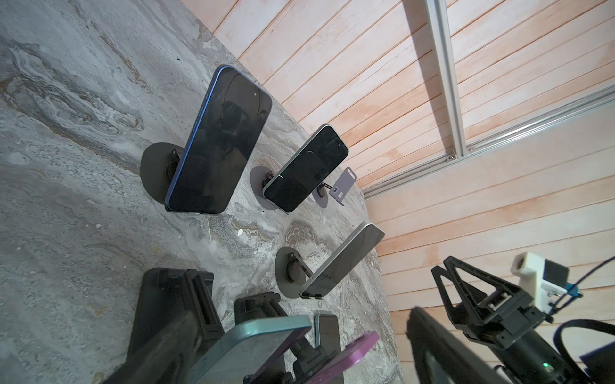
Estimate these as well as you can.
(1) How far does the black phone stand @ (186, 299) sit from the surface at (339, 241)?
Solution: 42.7 centimetres
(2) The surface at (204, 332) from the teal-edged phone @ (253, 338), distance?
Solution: 7.7 centimetres
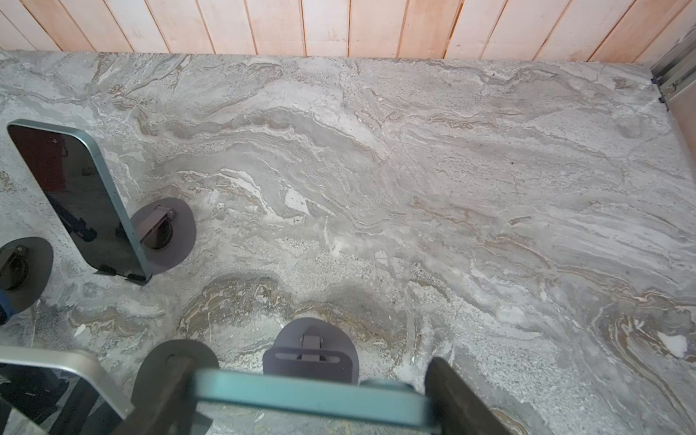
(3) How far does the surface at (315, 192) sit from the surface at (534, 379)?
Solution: 25.9 centimetres
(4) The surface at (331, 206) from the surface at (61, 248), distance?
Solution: 31.4 centimetres
